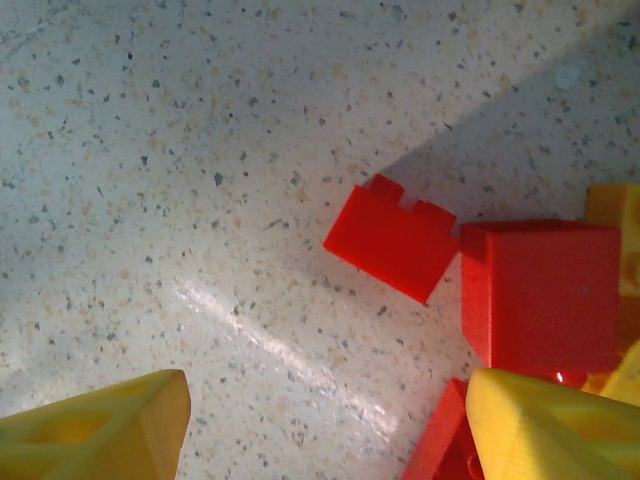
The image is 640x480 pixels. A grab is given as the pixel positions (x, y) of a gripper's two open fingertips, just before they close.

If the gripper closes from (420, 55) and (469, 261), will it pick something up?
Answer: No

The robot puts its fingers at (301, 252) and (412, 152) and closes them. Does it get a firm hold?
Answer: Yes

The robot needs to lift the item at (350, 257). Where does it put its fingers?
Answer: [[352, 290], [430, 160]]

